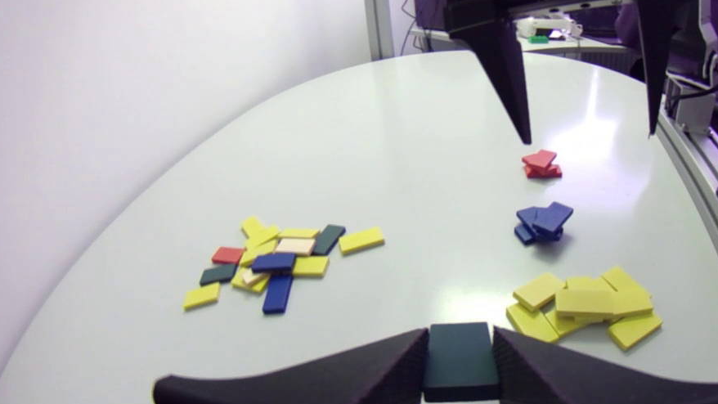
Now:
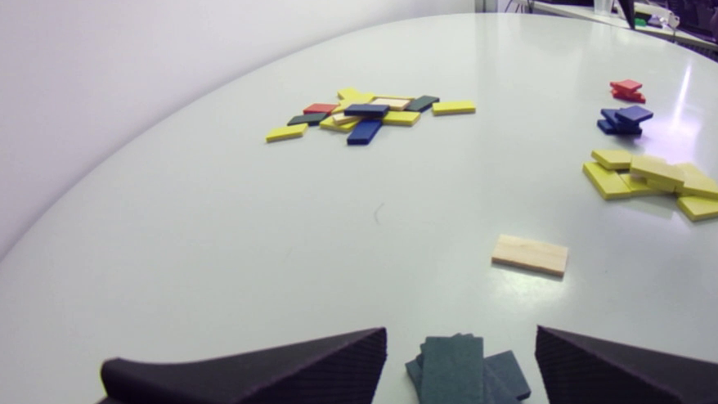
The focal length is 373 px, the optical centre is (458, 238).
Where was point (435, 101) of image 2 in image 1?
[341, 233]
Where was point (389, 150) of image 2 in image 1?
[306, 315]
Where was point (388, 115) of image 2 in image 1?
[296, 267]
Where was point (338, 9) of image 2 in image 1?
[230, 86]
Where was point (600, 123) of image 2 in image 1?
[517, 231]
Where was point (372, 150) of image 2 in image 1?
[289, 318]
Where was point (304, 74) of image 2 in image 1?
[205, 188]
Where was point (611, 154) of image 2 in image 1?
[533, 291]
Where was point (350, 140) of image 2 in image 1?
[265, 309]
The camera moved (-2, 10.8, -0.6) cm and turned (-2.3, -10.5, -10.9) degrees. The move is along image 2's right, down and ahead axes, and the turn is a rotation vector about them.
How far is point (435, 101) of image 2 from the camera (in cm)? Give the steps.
Match in image 1: (341, 233)
Lens distortion: too large to triangulate
Estimated depth ≈ 37.4 cm
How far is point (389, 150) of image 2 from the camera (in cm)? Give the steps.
Match in image 1: (306, 315)
Lens distortion: too large to triangulate
Estimated depth ≈ 30.3 cm
